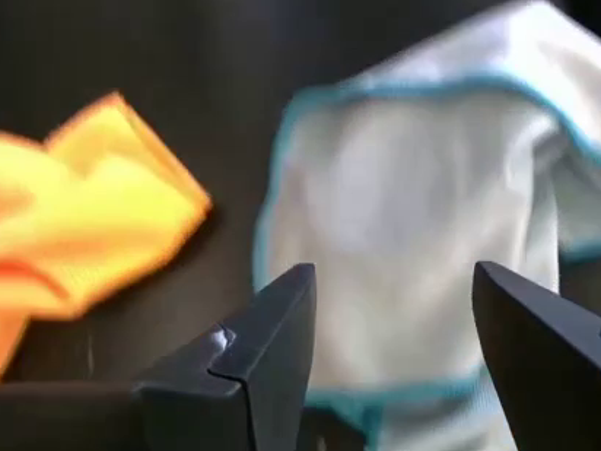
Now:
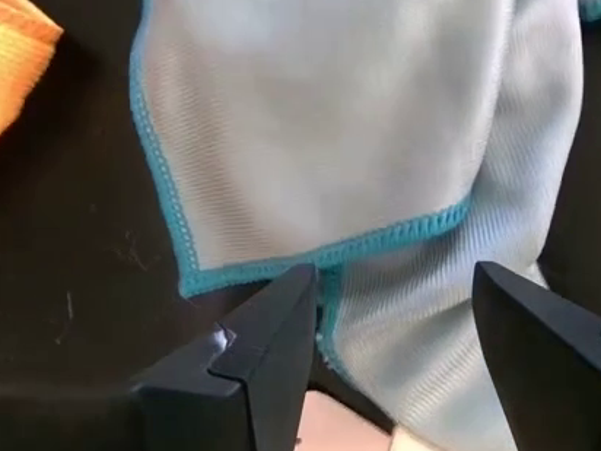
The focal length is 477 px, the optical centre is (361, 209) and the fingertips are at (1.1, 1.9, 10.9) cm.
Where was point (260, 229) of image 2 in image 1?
[333, 367]
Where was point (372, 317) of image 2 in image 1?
[408, 448]
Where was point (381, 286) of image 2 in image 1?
[415, 425]
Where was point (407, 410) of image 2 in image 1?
out of view
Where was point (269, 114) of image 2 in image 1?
[358, 291]
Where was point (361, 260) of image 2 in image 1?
[402, 403]
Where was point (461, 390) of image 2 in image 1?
out of view
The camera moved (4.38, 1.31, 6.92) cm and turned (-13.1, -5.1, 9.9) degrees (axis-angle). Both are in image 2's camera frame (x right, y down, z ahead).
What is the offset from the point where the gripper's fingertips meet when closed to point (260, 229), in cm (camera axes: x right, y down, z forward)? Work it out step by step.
Match in image 1: (333, 367)
Lens distortion: small
Corrected for the turn = (333, 367) rotated by (13.1, 5.1, -9.9) degrees = (393, 252)
Disparity in x = 393 - 260 = 133 px
Pixels from centre = 393 - 361 = 32 px
Depth = (focal length × move right - pixels from centre × move ahead) / disparity = (477 × 4.38 - 32 × 6.92) / 133 = (2089.26 - 221.44) / 133 = 1867.82 / 133 = 14.0 cm
Right of the camera = (x - centre x) × depth / focal length = (260 - 361) × 14.0 / 477 = -3.0 cm
Down from the camera = (y - centre y) × depth / focal length = (229 - 209) × 14.0 / 477 = 0.6 cm
From the fingertips = (right, down, depth) - fingertips = (-3.0, 0.6, 14.0) - (1.1, 1.9, 10.9) = (-4.1, -1.3, 3.1) cm
If I closed now, would that point be between the fingertips? no
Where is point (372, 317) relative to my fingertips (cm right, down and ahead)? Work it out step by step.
Match in image 1: (408, 448)
Lens distortion: small
Corrected for the turn = (408, 448) rotated by (13.1, 5.1, -9.9) degrees = (475, 313)
Disparity in x = 475 - 372 = 103 px
Pixels from centre = 475 - 361 = 114 px
Depth = (focal length × move right - pixels from centre × move ahead) / disparity = (477 × 4.38 - 114 × 6.92) / 103 = (2089.26 - 788.88) / 103 = 1300.38 / 103 = 12.6 cm
Right of the camera = (x - centre x) × depth / focal length = (372 - 361) × 12.6 / 477 = 0.3 cm
Down from the camera = (y - centre y) × depth / focal length = (317 - 209) × 12.6 / 477 = 2.9 cm
From the fingertips = (right, down, depth) - fingertips = (0.3, 2.9, 12.6) - (1.1, 1.9, 10.9) = (-0.8, 1.0, 1.7) cm
If I closed now, would that point be between the fingertips? maybe
